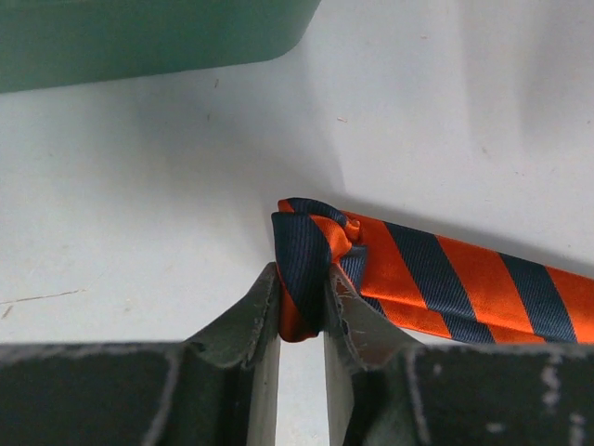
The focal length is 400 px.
- Say which is nearer to the lens: the spot at (265, 335) or the spot at (475, 73).
= spot at (265, 335)
- For the spot at (318, 209) and the spot at (91, 141), which is farther from the camera?
= spot at (91, 141)
- Please determine whether the spot at (582, 93) is closer to the camera than the spot at (25, 163).
= No.
- I want to know how far the spot at (467, 159) is from the camera. In inches, please. No need to be exact. Leave out the unit.
= 7
